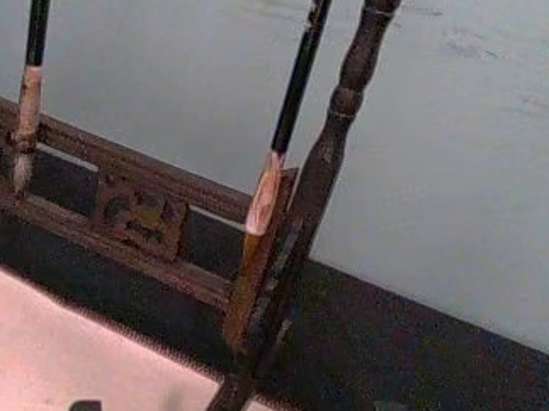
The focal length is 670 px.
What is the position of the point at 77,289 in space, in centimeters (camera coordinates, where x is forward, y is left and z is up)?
(37.7, 11.4, -4.9)

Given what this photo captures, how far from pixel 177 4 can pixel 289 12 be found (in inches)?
3.10

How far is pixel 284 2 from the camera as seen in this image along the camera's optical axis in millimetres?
426

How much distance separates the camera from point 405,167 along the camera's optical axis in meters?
0.441

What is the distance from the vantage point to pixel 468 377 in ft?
1.328

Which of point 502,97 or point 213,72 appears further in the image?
point 213,72

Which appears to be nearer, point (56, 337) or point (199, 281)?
point (199, 281)

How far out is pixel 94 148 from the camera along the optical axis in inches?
12.27

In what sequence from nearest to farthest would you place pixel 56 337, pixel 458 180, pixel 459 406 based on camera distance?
pixel 56 337 < pixel 459 406 < pixel 458 180

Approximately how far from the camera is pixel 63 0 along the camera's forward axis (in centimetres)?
47.4

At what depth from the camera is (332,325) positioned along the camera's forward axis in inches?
16.47

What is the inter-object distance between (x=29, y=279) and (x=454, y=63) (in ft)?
0.916

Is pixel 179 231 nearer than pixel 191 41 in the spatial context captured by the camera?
Yes

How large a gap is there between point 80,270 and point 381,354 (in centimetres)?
18.6

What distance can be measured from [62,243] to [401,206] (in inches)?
8.74

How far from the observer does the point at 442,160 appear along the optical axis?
17.03 inches

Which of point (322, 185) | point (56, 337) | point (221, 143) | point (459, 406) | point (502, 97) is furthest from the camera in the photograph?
point (221, 143)

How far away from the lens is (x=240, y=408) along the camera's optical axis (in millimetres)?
305

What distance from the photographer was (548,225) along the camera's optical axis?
0.427 meters

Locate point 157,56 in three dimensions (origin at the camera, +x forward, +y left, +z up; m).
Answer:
(0.467, 0.083, 0.105)

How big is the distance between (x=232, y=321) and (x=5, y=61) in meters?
0.323

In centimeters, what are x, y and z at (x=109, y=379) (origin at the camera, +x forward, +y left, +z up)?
(32.4, 8.2, -8.6)

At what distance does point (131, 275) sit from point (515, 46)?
0.852 ft
